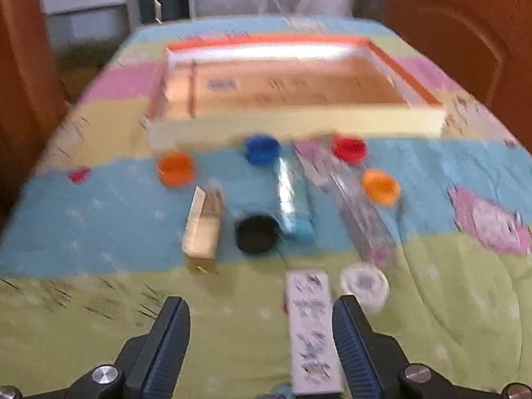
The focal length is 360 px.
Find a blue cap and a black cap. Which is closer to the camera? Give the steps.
Blue cap: at (261, 148), depth ≈ 30.1 cm
Black cap: at (258, 234), depth ≈ 22.9 cm
Depths: 22.9 < 30.1
Closer: black cap
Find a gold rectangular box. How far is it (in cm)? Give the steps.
Location: (202, 229)
Edges: (186, 222), (221, 229)
Size in the image = sqrt((221 - 186)^2 + (229 - 222)^2) = 36 px
Physical size ≈ 2.3 cm
Distance = focal length * physical size / size in the image = 360 * 2.3 / 36 = 23.0 cm
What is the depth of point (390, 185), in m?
0.265
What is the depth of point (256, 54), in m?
0.473
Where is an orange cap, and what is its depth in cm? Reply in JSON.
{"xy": [175, 168], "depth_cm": 28.2}
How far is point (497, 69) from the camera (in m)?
0.628
